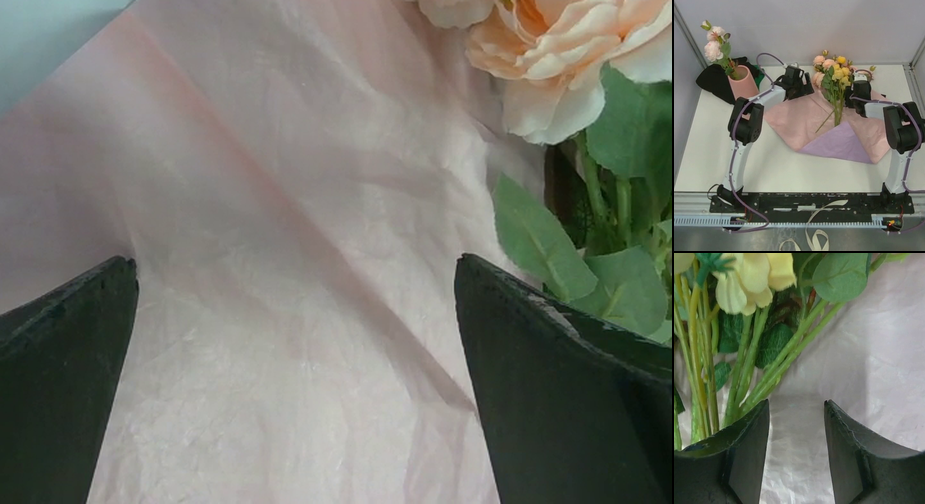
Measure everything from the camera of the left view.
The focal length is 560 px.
gripper lateral delta to the flowers at x=593, y=29 ... 0.073 m right
axial distance tip to the flowers at x=593, y=29 ... 0.035 m
